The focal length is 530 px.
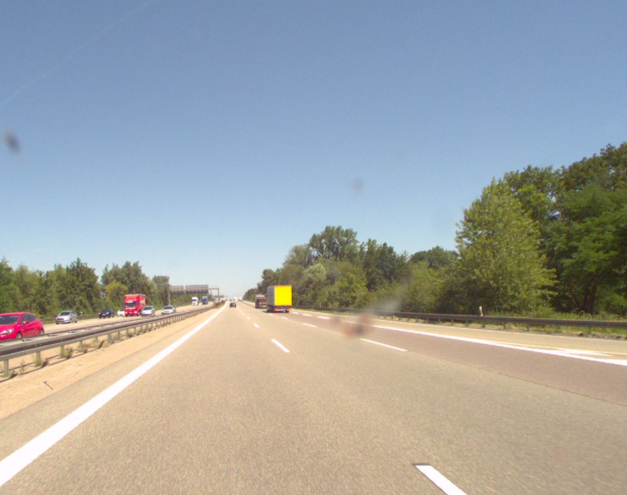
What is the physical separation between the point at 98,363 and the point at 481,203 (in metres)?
34.8

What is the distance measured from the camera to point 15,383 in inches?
381

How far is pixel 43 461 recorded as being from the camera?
472 cm

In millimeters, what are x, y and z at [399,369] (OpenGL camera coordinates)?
(1859, -2780, -12461)

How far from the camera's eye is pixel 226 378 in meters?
10.6

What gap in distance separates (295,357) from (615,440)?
9.57m

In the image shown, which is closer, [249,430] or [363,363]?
[249,430]

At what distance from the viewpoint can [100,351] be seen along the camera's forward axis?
55.1 ft

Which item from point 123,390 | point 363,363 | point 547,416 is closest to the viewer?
point 547,416

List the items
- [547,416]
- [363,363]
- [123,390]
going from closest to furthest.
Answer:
[547,416], [123,390], [363,363]

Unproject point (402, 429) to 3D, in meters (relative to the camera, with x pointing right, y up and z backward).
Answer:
(1.01, -2.14, -6.39)

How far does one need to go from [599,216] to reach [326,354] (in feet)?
145

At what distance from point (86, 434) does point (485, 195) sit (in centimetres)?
3935

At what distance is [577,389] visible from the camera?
981cm

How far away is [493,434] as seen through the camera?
6361mm

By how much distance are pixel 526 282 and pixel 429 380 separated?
3439 centimetres

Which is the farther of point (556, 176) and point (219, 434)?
point (556, 176)

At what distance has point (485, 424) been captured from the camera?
6828mm

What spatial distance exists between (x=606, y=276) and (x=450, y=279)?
14.2 m

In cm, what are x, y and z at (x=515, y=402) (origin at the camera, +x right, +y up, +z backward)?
(294, -233, -840)

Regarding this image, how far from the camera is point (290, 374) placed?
37.1 feet

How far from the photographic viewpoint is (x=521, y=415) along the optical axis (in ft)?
24.6
